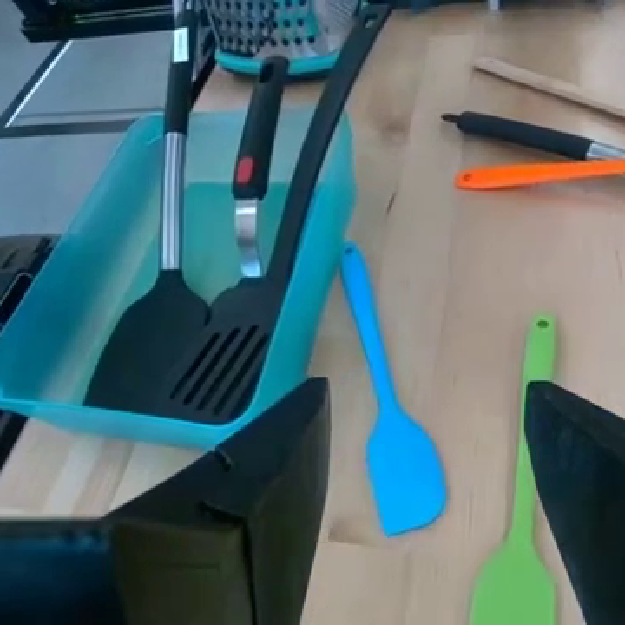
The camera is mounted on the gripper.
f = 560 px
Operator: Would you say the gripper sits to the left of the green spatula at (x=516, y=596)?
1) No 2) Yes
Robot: 2
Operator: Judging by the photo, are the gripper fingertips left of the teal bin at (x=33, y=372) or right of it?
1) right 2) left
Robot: 1
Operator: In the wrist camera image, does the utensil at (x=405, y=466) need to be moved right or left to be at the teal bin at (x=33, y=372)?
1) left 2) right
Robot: 1
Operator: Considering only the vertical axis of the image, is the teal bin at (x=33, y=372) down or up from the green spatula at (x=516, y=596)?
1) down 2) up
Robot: 2
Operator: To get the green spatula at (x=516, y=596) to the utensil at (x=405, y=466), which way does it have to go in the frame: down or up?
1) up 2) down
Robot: 1
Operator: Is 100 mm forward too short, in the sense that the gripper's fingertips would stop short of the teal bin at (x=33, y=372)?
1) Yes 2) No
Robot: 1
